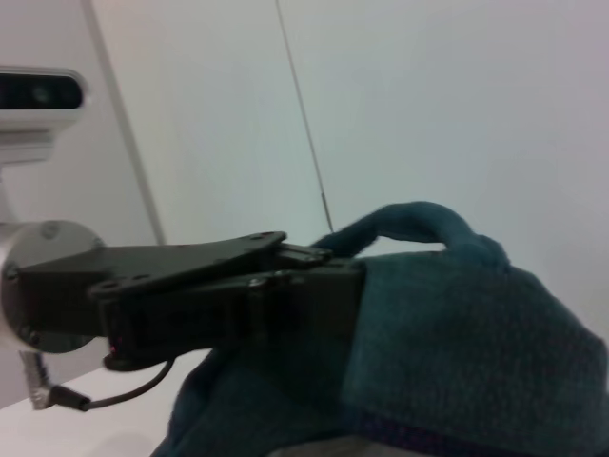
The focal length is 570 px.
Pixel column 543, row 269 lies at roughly 38.2 centimetres from the camera.
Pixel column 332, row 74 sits 49.3 centimetres from the camera.
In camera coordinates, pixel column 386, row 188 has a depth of 48.5 centimetres.
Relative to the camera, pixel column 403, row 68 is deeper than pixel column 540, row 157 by 6.7 centimetres.
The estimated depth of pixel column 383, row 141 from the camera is 46.6 centimetres.
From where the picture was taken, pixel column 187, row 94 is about 76.2 centimetres away.
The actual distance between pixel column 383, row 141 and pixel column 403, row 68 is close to 6.6 centimetres.
